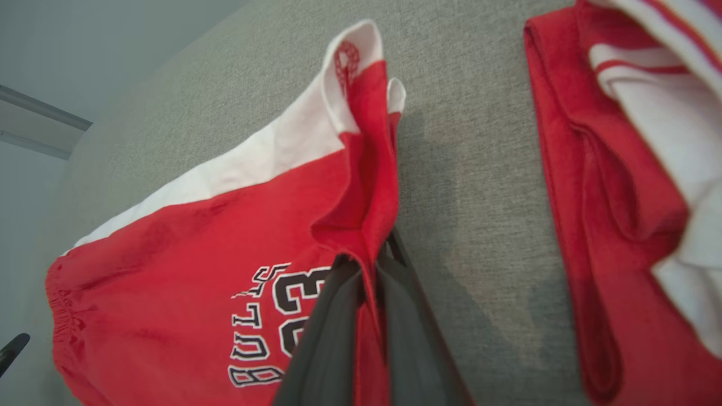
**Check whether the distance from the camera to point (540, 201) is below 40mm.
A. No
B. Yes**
A.

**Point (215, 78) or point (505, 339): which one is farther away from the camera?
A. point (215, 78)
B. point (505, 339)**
A.

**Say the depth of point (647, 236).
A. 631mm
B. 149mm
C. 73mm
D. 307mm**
C.

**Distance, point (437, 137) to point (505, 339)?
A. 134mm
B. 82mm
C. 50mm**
B.

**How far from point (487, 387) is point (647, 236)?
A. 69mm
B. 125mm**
A.

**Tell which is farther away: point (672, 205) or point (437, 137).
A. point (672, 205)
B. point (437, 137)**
B.

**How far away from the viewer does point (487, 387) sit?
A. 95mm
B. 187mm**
A.

